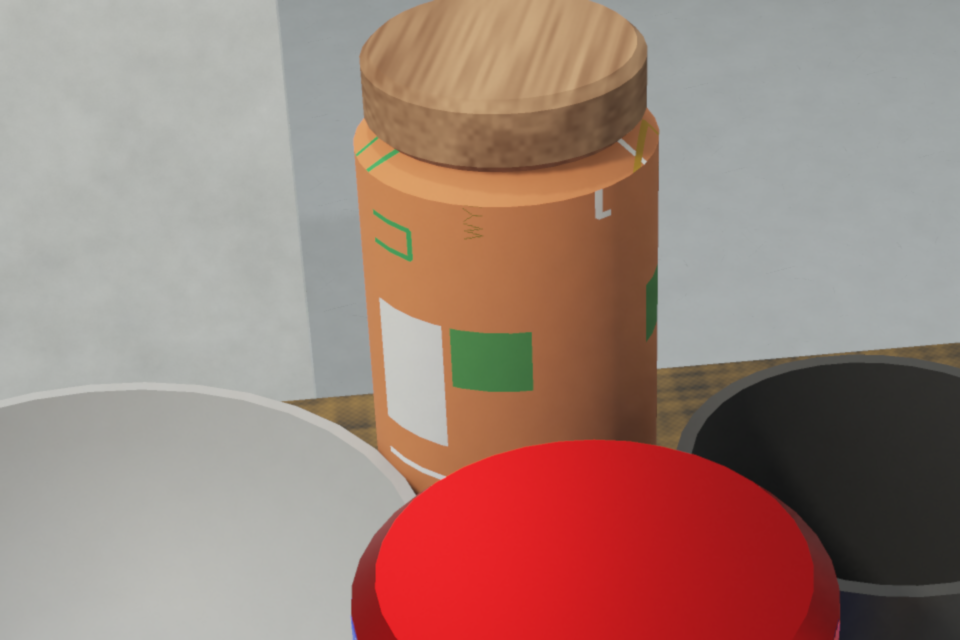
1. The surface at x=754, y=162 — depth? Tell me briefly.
The camera is 264.6 cm from the surface at x=754, y=162.
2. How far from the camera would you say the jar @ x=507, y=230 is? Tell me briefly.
About 37.7 cm.
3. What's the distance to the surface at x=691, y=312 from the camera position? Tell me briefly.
That's 233.1 cm.
